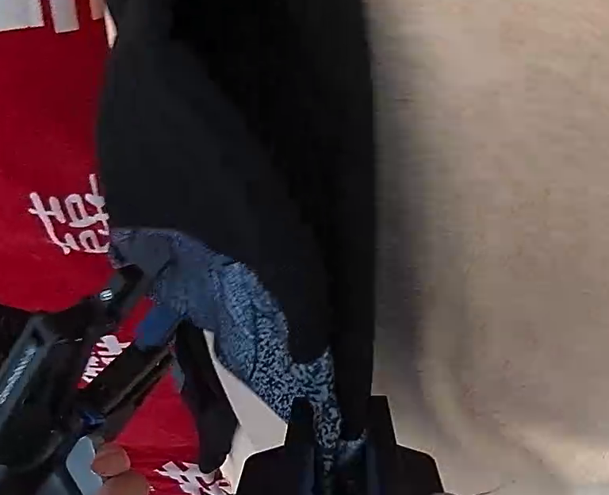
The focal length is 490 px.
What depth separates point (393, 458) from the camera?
9.2 cm

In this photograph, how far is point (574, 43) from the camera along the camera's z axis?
69 mm

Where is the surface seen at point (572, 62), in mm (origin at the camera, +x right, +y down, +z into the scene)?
(45, -33, 72)

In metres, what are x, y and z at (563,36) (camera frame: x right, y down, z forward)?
(0.043, -0.037, 0.070)

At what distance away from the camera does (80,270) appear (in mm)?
689

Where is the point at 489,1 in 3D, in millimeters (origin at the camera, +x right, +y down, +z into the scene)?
(33, -46, 77)

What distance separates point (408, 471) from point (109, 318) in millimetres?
157

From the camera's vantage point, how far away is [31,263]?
26.42 inches

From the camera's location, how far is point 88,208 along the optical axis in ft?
2.002

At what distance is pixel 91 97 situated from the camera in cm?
50.0

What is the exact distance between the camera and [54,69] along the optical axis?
458mm

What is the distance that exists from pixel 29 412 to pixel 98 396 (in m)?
0.036

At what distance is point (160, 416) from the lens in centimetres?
106.6

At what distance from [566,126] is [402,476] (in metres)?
0.073

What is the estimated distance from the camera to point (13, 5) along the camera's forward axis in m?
0.388
